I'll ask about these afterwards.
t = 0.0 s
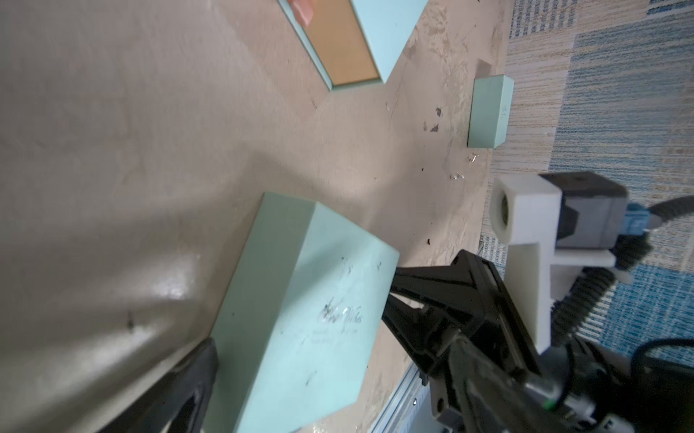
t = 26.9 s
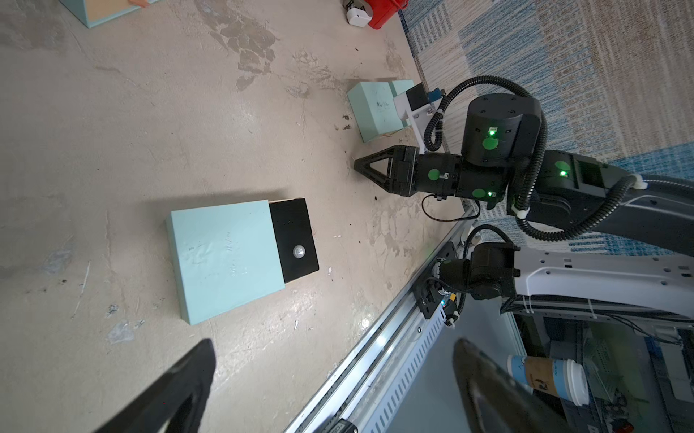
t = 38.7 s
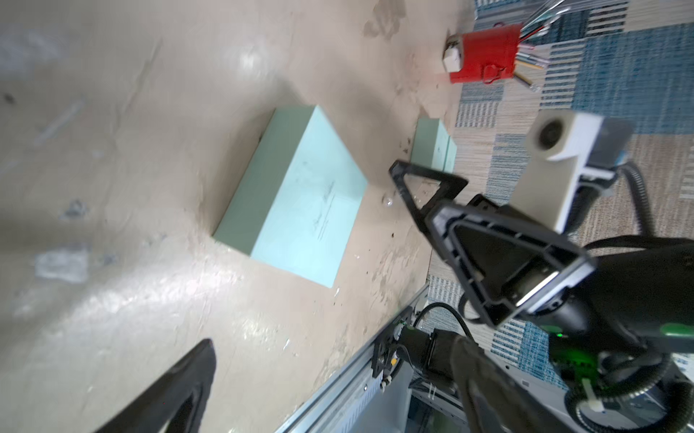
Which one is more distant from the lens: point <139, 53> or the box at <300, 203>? box at <300, 203>
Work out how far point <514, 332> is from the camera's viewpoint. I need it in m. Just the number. 0.618
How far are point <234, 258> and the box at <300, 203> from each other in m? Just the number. 0.054
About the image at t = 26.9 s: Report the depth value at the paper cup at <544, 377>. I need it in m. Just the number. 0.580
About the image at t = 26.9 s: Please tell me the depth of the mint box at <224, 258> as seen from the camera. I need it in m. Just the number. 0.221
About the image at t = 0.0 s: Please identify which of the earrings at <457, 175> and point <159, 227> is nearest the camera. point <159, 227>
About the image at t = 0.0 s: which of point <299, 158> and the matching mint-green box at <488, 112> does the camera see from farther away matching mint-green box at <488, 112>
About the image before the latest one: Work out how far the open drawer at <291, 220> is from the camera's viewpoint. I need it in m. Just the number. 0.279
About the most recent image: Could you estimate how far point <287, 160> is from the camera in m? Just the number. 0.135
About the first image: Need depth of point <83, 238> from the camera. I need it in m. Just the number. 0.069
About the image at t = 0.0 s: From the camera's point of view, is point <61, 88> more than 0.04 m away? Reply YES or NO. YES
